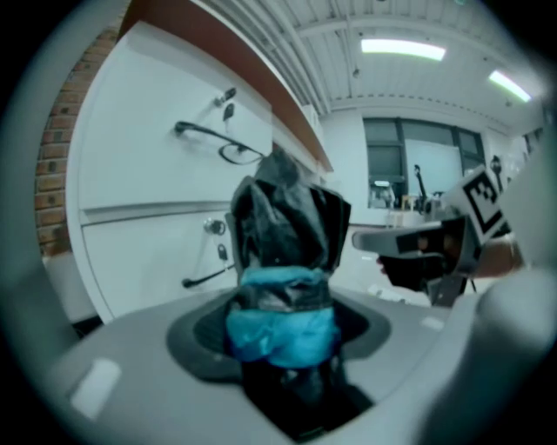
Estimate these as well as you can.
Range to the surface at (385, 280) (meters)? ~0.647 meters
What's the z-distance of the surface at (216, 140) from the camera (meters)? ~0.155 meters
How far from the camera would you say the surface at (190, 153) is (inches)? ~5.0 inches
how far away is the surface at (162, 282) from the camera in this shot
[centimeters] ~11.5 centimeters
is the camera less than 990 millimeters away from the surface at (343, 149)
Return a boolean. false
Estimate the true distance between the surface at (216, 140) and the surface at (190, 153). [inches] ~1.8 inches
